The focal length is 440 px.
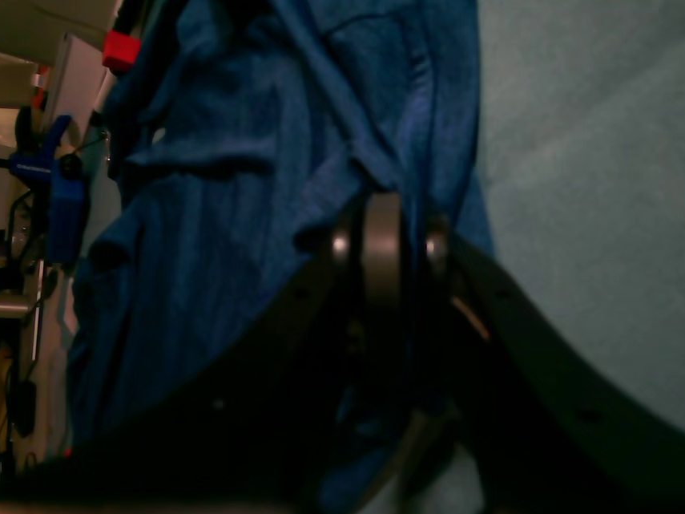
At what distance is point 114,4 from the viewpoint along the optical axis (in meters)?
0.587

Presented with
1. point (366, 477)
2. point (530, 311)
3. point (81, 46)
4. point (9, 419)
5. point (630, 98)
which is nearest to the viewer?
point (530, 311)

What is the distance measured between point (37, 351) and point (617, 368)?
98.2cm

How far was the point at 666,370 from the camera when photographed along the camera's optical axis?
0.093 meters

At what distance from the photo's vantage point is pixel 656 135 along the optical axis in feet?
0.324

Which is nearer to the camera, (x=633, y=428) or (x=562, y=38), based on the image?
(x=633, y=428)

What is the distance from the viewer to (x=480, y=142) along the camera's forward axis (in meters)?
0.129

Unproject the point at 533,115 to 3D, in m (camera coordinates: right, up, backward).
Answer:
(0.058, 0.043, -0.126)

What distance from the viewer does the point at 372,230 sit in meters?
0.098

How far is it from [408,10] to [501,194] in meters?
0.072

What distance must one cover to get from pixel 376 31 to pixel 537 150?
2.97 inches

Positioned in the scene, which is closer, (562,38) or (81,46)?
(562,38)

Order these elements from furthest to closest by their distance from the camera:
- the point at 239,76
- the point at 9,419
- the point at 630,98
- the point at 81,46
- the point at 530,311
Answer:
the point at 9,419, the point at 81,46, the point at 239,76, the point at 630,98, the point at 530,311

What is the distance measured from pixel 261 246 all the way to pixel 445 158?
105 mm

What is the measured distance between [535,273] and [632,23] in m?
0.072

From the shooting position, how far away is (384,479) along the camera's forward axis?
14.9 centimetres

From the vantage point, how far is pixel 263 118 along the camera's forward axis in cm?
21.9

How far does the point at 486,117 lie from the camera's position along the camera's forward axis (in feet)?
0.433

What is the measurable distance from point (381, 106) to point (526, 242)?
6.7 centimetres

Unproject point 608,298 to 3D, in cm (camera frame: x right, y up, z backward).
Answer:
(6.8, -1.1, -10.5)

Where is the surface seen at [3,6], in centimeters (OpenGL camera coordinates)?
(-41.1, 30.8, -58.9)

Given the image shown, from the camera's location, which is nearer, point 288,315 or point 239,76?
point 288,315

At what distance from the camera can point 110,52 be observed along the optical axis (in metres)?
0.483
